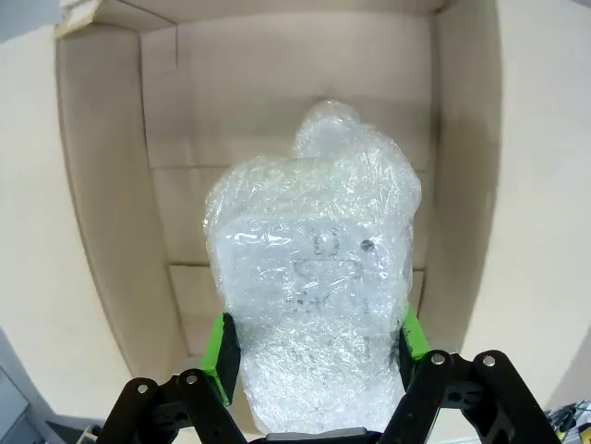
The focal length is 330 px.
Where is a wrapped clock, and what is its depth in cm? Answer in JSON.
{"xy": [314, 288], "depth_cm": 12.1}
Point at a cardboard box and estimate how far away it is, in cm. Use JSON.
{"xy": [102, 185], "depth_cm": 21.3}
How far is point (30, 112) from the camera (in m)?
0.157
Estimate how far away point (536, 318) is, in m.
0.177
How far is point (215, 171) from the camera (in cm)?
27.1
